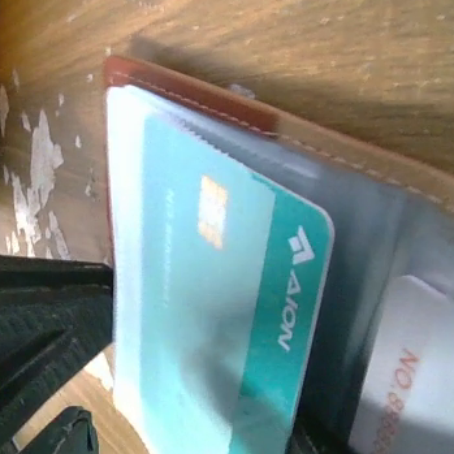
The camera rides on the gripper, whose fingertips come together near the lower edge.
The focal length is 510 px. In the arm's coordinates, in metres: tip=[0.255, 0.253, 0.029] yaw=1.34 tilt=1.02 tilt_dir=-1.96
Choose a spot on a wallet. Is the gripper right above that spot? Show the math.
Wallet: pixel (442, 448)
Where the gripper would land: (216, 420)
Gap right in the picture ≈ 0.041 m
Gap up in the picture ≈ 0.019 m (measured in the arm's xy plane; from this camera angle, the point appears below the landing spot)
Picture right, in the arm's axes = (cos(yaw), sin(yaw)) = (cos(1.34), sin(1.34)) = (0.229, 0.973)
Picture up, in the arm's axes = (-sin(yaw), cos(yaw)) = (-0.973, 0.229)
Move = gap right × picture right + gap up × picture up = 0.041 × (0.229, 0.973) + 0.019 × (-0.973, 0.229) = (-0.009, 0.044) m
New position = tip + move = (0.255, 0.253) + (-0.009, 0.044) = (0.246, 0.297) m
Length of the move = √((-0.009)² + 0.044²) = 0.045 m
Lined up (within 0.02 m)? 0.045 ≥ 0.02, so no
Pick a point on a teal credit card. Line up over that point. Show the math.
Teal credit card: pixel (237, 250)
Where the gripper would land: (216, 420)
Gap right in the picture ≈ 0.006 m
Gap up in the picture ≈ 0.036 m
Picture right, in the arm's axes = (cos(yaw), sin(yaw)) = (cos(1.34), sin(1.34)) = (0.229, 0.973)
Picture up, in the arm's axes = (-sin(yaw), cos(yaw)) = (-0.973, 0.229)
Move = gap right × picture right + gap up × picture up = 0.006 × (0.229, 0.973) + 0.036 × (-0.973, 0.229) = (-0.034, 0.014) m
New position = tip + move = (0.255, 0.253) + (-0.034, 0.014) = (0.221, 0.267) m
Length of the move = √((-0.034)² + 0.014²) = 0.037 m
Lined up before moving (within 0.02 m)? 0.037 ≥ 0.02, so no
